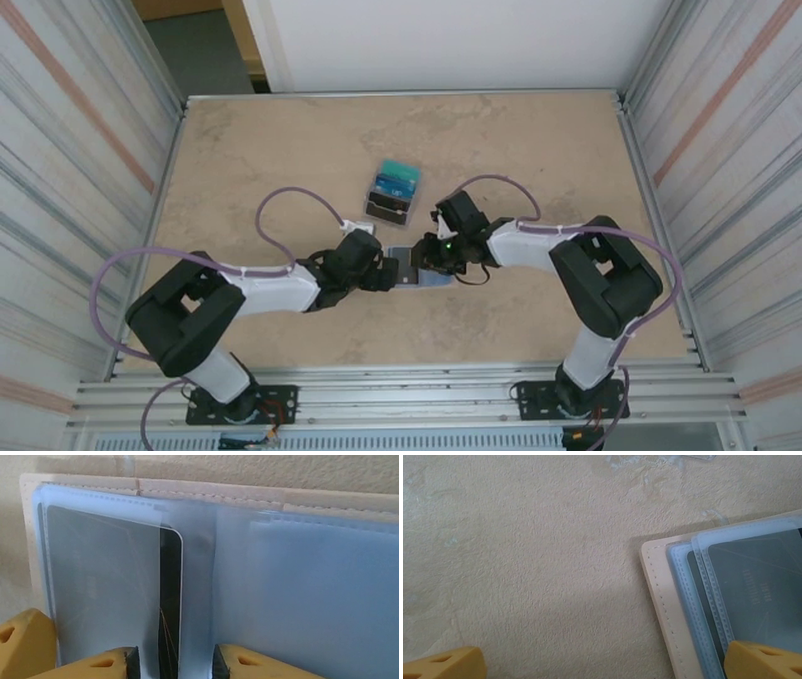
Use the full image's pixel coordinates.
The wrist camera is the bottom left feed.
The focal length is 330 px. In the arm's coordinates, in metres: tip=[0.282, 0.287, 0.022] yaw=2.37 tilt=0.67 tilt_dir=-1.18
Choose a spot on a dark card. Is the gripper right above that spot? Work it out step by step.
Dark card: at (170, 594)
Where the gripper would land: (177, 660)
Offset right in the image: about 0.000 m
Offset up in the image: about 0.021 m
Image right, in the arm's axes = (cos(yaw), sin(yaw)) = (cos(2.37), sin(2.37)) = (-0.717, 0.697)
Image up, in the arm's axes = (-sin(yaw), cos(yaw)) = (-0.697, -0.717)
Move = offset right * image right + offset up * image up = 0.000 * (-0.717, 0.697) + 0.021 * (-0.697, -0.717) = (-0.015, -0.015) m
Target = tip + move = (0.282, 0.287) + (-0.015, -0.015) = (0.267, 0.272) m
Length of the move = sqrt((-0.015)^2 + (-0.015)^2) = 0.021 m
Lined up (within 0.02 m)? 0.021 >= 0.02, so no
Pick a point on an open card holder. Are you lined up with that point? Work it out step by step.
Open card holder: at (327, 594)
Where the gripper would land: (177, 660)
Offset right in the image: about 0.037 m
Offset up in the image: about 0.028 m
Image right, in the arm's axes = (cos(yaw), sin(yaw)) = (cos(2.37), sin(2.37)) = (-0.717, 0.697)
Image up, in the arm's axes = (-sin(yaw), cos(yaw)) = (-0.697, -0.717)
Move = offset right * image right + offset up * image up = 0.037 * (-0.717, 0.697) + 0.028 * (-0.697, -0.717) = (-0.046, 0.006) m
Target = tip + move = (0.282, 0.287) + (-0.046, 0.006) = (0.236, 0.293) m
Length of the move = sqrt((-0.046)^2 + 0.006^2) = 0.046 m
Lined up (within 0.02 m)? 0.046 >= 0.02, so no
